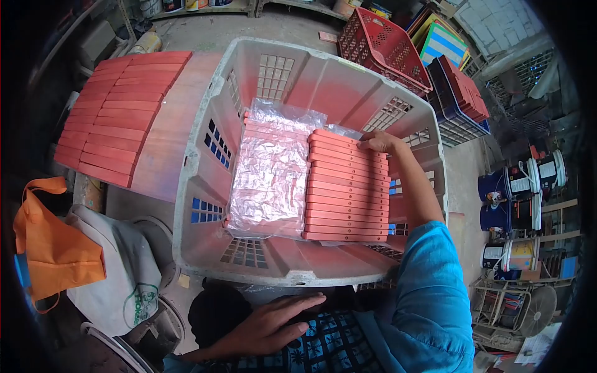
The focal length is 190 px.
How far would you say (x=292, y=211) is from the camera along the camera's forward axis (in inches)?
16.68

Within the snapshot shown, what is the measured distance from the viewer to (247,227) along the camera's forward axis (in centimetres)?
38.6

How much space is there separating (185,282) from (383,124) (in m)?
0.873

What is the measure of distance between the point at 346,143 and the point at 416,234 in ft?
0.950

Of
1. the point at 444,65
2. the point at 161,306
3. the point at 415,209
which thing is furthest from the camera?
the point at 444,65

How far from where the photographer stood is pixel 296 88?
1.236ft

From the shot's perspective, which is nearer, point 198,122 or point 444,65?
point 198,122

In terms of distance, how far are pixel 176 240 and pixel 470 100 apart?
4.328ft

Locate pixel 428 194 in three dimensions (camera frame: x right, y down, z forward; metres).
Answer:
(0.226, 0.006, 0.286)

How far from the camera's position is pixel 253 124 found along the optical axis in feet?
1.424

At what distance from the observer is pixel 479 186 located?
1.242 meters

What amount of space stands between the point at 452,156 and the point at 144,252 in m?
1.824

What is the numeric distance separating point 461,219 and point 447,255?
2.222 ft

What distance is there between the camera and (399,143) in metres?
0.368

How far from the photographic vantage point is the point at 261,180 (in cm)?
41.8

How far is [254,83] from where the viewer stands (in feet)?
1.200

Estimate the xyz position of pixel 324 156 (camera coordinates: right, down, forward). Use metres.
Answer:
(0.056, -0.081, 0.444)

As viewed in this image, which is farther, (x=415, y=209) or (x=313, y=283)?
(x=415, y=209)

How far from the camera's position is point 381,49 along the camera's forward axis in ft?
3.322

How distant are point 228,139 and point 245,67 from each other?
0.159 meters

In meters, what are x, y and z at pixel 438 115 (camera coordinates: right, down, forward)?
(0.784, -0.429, 0.815)

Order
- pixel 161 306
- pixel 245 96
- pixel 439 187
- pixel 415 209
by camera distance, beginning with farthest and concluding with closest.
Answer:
pixel 161 306 → pixel 245 96 → pixel 439 187 → pixel 415 209

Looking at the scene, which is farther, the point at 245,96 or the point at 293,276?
the point at 245,96
